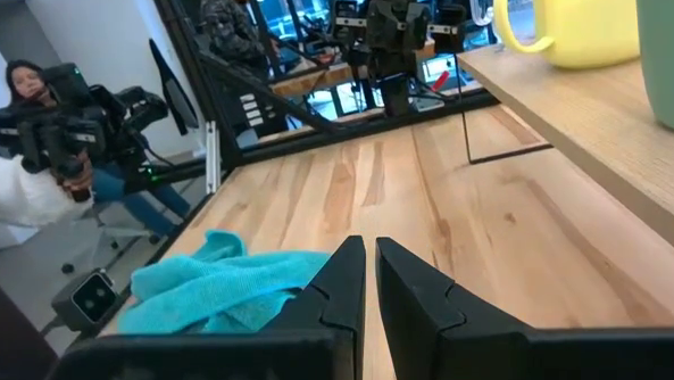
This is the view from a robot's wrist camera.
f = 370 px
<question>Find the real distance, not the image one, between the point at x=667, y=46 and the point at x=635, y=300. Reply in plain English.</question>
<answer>From the point at x=667, y=46 to the point at x=635, y=300 it is 19.3 centimetres.</answer>
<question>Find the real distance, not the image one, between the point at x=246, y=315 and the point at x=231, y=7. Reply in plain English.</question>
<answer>From the point at x=246, y=315 to the point at x=231, y=7 it is 201.2 centimetres.</answer>
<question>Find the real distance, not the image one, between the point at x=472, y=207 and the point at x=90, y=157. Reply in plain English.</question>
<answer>From the point at x=472, y=207 to the point at x=90, y=157 it is 67.0 centimetres.</answer>
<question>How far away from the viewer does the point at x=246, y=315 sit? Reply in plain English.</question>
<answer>Relative to the camera, the point at x=246, y=315 sits at a depth of 32.0 centimetres.</answer>
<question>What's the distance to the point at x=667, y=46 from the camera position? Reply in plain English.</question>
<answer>The range from the camera to the point at x=667, y=46 is 14.1 centimetres.</answer>
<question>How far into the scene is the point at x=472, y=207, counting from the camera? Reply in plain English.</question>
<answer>The point at x=472, y=207 lies at roughly 41.4 centimetres from the camera.</answer>
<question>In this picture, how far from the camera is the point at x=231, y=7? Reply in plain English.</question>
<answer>The estimated depth of the point at x=231, y=7 from the camera is 195.4 centimetres.</answer>
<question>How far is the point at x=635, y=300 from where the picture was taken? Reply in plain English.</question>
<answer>The scene depth at the point at x=635, y=300 is 25.3 centimetres.</answer>
